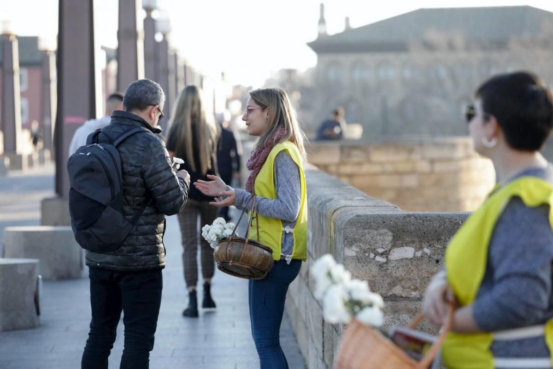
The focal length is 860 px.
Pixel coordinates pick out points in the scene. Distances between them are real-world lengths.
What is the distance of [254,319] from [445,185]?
16334 millimetres

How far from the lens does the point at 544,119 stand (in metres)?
2.39

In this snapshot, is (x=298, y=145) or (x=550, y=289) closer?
(x=550, y=289)

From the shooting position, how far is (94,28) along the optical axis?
12.9 m

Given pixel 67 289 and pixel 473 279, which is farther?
pixel 67 289

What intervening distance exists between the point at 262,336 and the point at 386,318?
646 millimetres

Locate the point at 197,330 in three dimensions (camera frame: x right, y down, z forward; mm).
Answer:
(-672, 1247, 7340)

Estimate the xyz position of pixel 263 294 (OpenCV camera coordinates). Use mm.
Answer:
(-64, 555, 4332)

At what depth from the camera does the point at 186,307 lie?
8086 millimetres

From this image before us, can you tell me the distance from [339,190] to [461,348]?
13.1 ft

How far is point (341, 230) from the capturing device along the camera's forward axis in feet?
14.4

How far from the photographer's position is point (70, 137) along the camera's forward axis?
12578mm

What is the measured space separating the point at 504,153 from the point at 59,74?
1129cm

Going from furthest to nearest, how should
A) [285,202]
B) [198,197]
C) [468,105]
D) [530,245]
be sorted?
1. [198,197]
2. [285,202]
3. [468,105]
4. [530,245]

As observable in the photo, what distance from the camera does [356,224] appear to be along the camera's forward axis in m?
4.32

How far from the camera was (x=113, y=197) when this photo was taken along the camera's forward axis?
4.29m

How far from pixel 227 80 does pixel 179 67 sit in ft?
17.4

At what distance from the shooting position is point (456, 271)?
2.45 meters

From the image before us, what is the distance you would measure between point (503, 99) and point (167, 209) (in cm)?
239

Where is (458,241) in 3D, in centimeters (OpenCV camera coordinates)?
(52, 16, 245)

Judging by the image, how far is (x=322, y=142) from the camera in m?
19.0

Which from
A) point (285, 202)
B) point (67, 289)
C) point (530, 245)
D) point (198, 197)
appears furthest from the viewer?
point (67, 289)

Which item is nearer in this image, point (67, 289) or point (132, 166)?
point (132, 166)
